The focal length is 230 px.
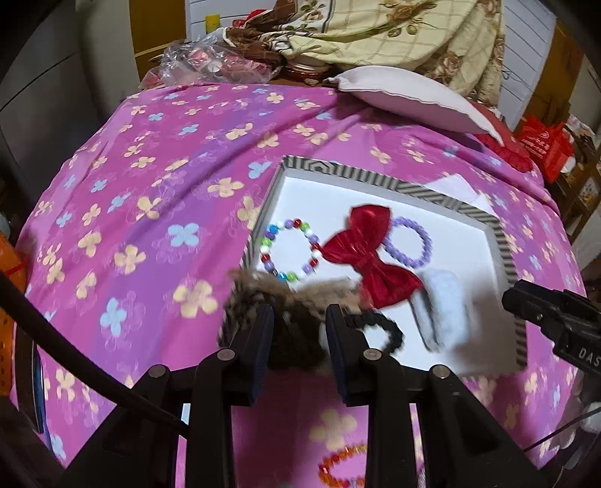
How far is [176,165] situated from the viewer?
296mm

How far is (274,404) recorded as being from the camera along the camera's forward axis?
0.16 meters

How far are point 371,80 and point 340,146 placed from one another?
6.53 inches

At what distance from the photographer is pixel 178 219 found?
9.83 inches

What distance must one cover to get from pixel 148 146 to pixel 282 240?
0.34 metres

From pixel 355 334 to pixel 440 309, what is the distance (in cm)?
13.5

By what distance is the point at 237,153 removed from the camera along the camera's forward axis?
0.31m

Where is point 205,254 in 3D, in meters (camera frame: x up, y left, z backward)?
(-0.002, 0.097, -0.221)

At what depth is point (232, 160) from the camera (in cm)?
30.4

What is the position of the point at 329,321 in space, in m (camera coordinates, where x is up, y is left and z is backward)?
(-0.034, -0.014, -0.107)

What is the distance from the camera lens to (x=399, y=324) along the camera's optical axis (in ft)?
0.68

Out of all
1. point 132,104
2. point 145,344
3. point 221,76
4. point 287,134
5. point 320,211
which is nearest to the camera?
point 145,344

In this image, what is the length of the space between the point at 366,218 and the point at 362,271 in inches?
2.16

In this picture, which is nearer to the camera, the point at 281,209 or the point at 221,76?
the point at 281,209

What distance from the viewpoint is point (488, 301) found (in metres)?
0.22

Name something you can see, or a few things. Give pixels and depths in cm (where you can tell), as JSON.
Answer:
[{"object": "purple bead bracelet", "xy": [407, 242]}, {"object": "black scrunchie", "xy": [379, 330], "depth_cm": 20.1}, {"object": "brown leopard scrunchie", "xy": [293, 296], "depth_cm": 18.4}, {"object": "striped box", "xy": [503, 240]}, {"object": "pink flowered cloth", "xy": [150, 232], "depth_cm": 23.3}, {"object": "white fluffy scrunchie", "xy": [443, 311], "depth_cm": 17.7}]

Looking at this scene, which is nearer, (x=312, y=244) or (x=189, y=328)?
(x=189, y=328)

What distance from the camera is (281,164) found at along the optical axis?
0.853 feet
